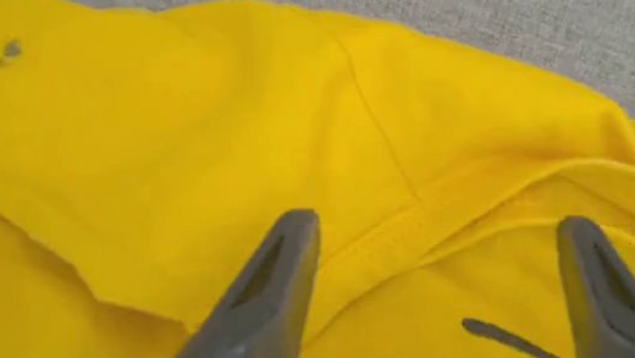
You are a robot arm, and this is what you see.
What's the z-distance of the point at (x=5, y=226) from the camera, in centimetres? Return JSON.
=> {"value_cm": 13.9}
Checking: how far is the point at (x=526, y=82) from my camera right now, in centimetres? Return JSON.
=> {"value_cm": 12.4}
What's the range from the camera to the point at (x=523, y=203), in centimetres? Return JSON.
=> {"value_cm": 12.9}
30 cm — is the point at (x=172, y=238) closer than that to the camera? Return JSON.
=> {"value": true}
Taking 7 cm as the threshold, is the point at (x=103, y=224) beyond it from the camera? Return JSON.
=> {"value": true}
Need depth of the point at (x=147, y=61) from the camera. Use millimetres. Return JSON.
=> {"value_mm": 143}
